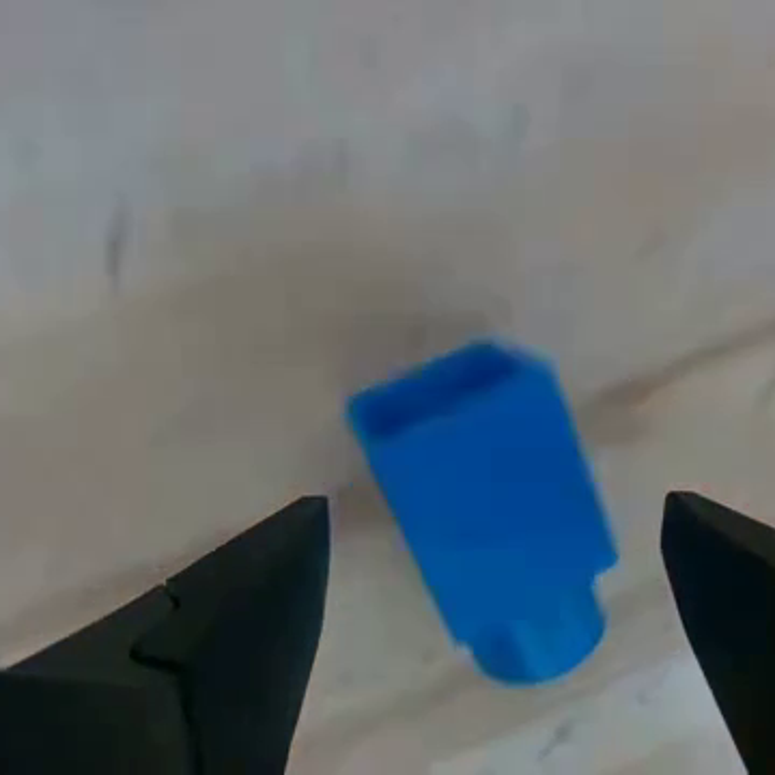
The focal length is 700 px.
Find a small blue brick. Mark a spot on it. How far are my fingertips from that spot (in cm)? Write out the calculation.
Where the fingertips would meet: pixel (492, 516), depth ≈ 11.0 cm
Small blue brick: pixel (485, 506), depth ≈ 10.9 cm
Ahead = object depth - fingertip depth = 10.9 - 11.0 = -0.1 cm
Right of the fingertips ≈ -0.1 cm
Down from the fingertips ≈ -0.2 cm
Total distance = √(ahead² + right² + down²) = √((-0.1)² + (-0.1)² + (-0.2)²) = 0.2 cm
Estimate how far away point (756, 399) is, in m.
0.154
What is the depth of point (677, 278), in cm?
14.4
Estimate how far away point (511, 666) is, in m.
0.124
